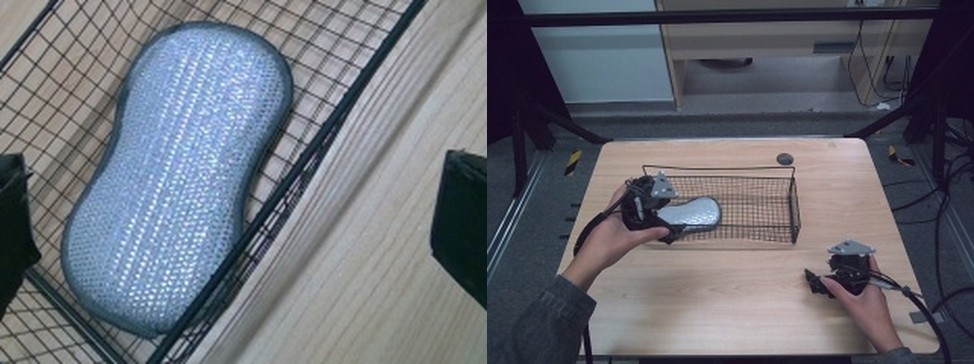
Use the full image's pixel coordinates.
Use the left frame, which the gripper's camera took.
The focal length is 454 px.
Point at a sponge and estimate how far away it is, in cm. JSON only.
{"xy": [184, 171], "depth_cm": 23.7}
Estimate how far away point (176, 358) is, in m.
0.227
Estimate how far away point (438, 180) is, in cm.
22.0
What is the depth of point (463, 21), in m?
0.239
